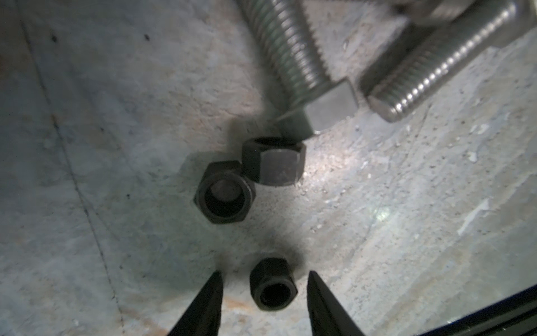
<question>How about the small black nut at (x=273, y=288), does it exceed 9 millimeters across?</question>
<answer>yes</answer>
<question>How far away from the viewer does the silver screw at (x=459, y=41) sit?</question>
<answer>The silver screw at (x=459, y=41) appears at a camera distance of 57 millimeters.</answer>
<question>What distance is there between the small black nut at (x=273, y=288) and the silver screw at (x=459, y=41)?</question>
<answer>The small black nut at (x=273, y=288) and the silver screw at (x=459, y=41) are 111 millimeters apart.</answer>
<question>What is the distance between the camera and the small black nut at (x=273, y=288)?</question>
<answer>The photo places the small black nut at (x=273, y=288) at a depth of 92 millimeters.</answer>
